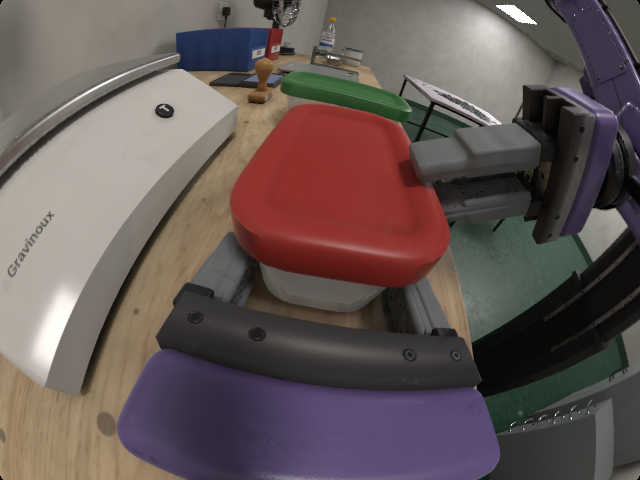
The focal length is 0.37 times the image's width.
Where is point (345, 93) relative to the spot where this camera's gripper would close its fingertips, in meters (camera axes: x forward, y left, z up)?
(0.083, -0.025, 0.171)

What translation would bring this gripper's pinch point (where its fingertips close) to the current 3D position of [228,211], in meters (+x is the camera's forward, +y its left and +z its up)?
(0.026, 0.076, 0.027)

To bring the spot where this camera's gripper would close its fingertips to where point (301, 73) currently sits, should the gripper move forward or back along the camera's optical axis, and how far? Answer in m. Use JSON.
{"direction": "forward", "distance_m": 0.129}

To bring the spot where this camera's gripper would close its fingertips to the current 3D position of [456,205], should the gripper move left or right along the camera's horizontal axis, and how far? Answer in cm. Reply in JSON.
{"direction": "right", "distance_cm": 7.5}

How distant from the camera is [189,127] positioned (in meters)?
0.170

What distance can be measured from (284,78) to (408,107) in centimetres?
15.8

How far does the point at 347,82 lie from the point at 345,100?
0.275 feet

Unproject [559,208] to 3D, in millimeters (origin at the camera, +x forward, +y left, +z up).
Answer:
(92, -145, 19)

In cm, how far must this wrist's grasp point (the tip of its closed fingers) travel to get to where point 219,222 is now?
8.4

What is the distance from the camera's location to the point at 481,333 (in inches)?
44.83

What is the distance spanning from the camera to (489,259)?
5.167 ft

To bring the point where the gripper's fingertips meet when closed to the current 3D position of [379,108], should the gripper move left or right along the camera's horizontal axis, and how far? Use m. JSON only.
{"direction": "right", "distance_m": 0.065}

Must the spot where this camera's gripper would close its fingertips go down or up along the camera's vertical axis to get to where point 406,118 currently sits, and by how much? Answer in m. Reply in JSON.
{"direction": "up", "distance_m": 0.153}

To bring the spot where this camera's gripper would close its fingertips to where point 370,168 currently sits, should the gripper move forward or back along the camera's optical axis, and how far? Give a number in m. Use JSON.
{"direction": "back", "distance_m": 0.028}

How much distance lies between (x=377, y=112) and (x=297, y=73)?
0.428 feet

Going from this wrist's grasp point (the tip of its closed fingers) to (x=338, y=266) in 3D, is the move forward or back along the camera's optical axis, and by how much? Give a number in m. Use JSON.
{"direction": "back", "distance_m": 0.071}

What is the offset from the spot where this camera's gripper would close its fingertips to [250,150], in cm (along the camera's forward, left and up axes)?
(8.9, 8.0, 10.2)

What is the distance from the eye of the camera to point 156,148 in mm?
140

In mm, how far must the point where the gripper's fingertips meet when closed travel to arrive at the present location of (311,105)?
122

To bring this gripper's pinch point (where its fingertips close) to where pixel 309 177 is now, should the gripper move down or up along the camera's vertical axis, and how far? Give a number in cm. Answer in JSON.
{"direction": "up", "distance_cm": 3.3}
